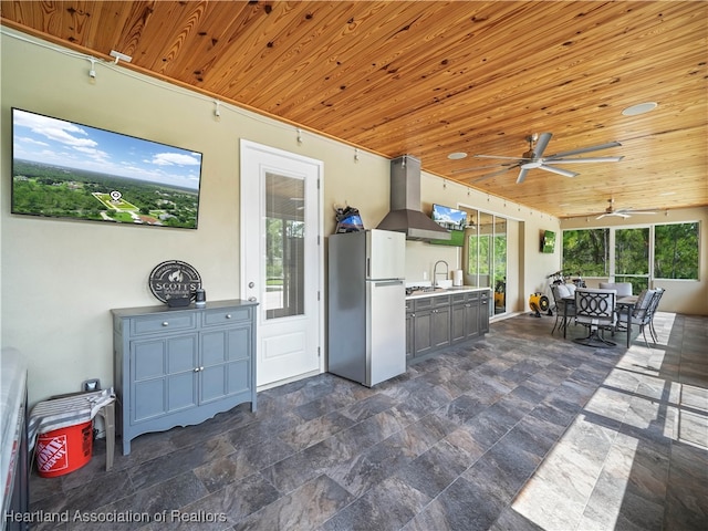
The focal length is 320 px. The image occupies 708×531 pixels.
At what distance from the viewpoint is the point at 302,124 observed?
3547mm

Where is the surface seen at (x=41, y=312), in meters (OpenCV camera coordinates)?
(-2.13, 0.32, 2.18)

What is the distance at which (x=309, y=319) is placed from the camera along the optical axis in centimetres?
371

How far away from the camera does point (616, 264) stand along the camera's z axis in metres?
9.23

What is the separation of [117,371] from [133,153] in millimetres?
1624

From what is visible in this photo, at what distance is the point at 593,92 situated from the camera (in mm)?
2844

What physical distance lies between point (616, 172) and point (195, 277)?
20.9ft

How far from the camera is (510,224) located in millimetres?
7934

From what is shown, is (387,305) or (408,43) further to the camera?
(387,305)

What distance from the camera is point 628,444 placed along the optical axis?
235 cm

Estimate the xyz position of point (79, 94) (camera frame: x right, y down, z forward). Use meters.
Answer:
(-2.00, -1.24, 2.32)

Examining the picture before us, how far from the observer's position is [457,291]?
4840 millimetres

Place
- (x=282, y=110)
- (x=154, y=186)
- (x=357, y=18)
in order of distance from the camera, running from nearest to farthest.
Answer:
(x=357, y=18) < (x=154, y=186) < (x=282, y=110)

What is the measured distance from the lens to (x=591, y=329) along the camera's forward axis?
543 centimetres

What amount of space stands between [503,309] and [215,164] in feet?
22.9

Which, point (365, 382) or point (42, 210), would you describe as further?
point (365, 382)

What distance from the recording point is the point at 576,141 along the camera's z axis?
4035 mm

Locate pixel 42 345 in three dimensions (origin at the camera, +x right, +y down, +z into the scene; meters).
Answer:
(-2.13, 0.55, 2.18)

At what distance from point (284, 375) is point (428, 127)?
3.21 metres

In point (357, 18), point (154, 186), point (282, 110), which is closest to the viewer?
point (357, 18)

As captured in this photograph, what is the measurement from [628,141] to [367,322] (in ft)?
12.9

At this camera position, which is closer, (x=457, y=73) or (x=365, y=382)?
(x=457, y=73)

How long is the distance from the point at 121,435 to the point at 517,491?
8.78 ft
